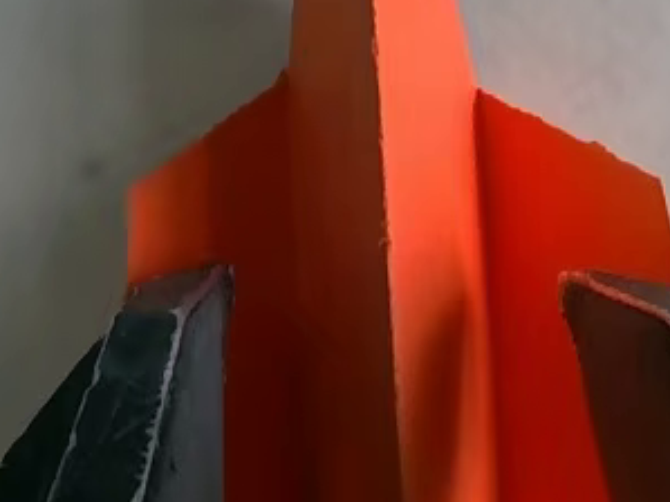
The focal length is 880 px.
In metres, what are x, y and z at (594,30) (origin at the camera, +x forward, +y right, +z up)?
(0.136, 0.041, 0.035)

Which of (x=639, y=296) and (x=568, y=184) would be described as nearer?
(x=639, y=296)

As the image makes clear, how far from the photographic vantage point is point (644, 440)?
80 millimetres

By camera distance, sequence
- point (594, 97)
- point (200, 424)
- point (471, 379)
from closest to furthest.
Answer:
point (200, 424) < point (471, 379) < point (594, 97)

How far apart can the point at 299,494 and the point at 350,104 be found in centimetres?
4.4

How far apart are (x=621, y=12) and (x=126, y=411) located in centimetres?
10.5

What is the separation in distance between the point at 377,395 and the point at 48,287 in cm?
6.3

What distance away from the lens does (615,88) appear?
133 millimetres

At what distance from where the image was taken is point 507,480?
100 mm

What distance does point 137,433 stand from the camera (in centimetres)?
6.7

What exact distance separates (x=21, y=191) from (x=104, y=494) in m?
0.078

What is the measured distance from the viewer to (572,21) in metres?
0.136

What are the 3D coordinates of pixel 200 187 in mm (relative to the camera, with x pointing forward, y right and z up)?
(111, -17, 8)

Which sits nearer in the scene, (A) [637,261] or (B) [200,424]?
(B) [200,424]

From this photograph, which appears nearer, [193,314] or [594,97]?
[193,314]

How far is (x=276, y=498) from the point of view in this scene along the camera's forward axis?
0.099 metres

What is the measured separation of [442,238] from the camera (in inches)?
3.80

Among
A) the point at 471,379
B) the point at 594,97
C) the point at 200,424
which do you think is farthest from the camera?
the point at 594,97

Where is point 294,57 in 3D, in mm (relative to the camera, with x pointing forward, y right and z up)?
(115, -5, 26)

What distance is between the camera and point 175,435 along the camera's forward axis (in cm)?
7.0

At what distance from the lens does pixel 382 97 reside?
3.44 inches

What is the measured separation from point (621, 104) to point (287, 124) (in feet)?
0.174
